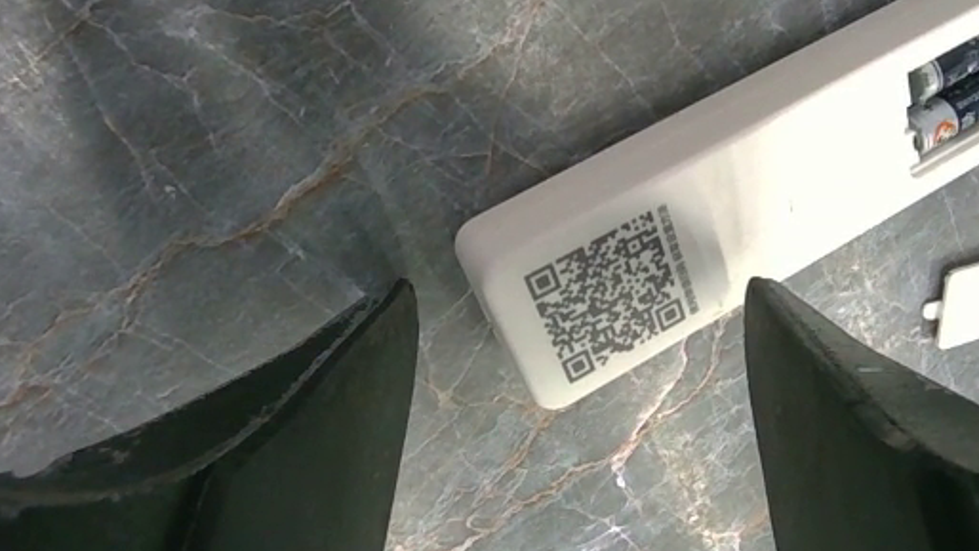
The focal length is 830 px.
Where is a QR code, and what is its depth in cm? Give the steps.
Position in the image: (612, 294)
Edge pixels: (544, 331), (682, 258)
Apparent size = √((682 − 544)² + (331 − 258)²) = 156 px
Actual size ≈ 2.8 cm
Distance = focal length × actual size / apparent size = 830 × 2.8 / 156 = 14.9 cm
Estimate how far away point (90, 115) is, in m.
0.12
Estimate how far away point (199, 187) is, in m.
0.13
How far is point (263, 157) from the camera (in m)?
0.14
